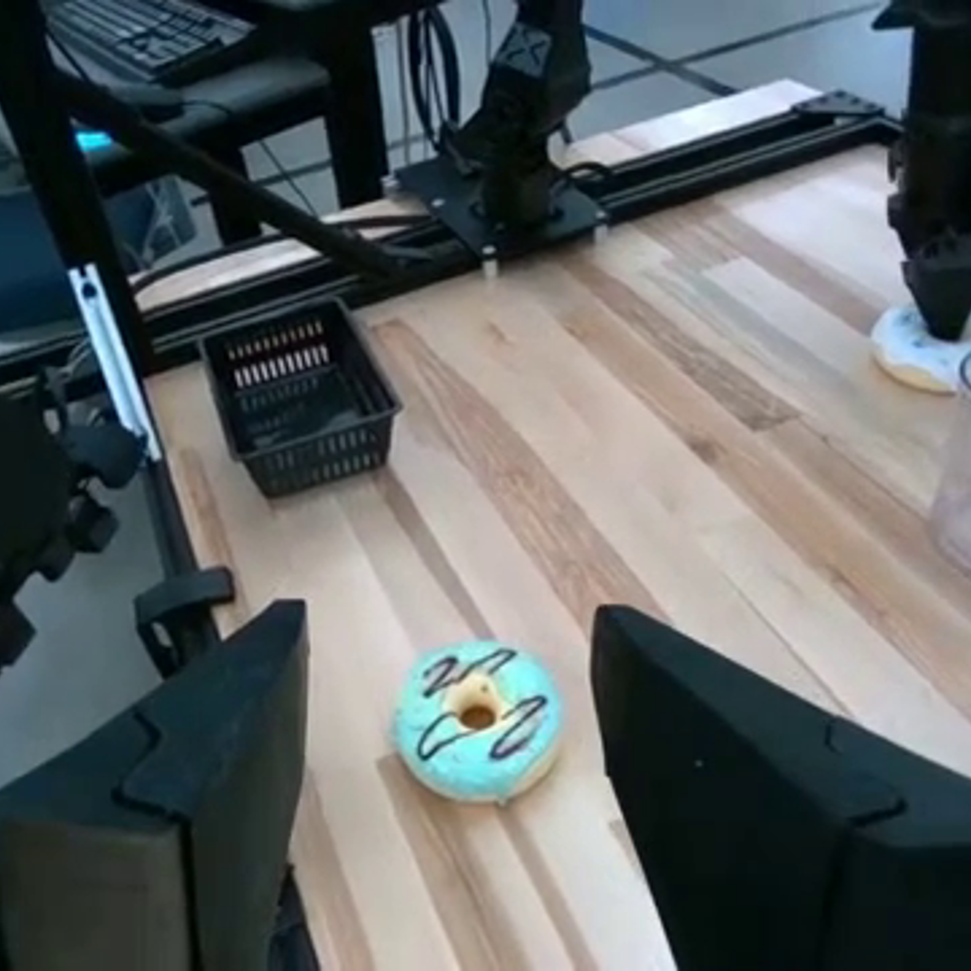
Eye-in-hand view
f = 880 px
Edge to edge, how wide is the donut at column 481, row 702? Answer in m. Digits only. 0.08
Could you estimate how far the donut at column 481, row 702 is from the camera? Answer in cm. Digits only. 43
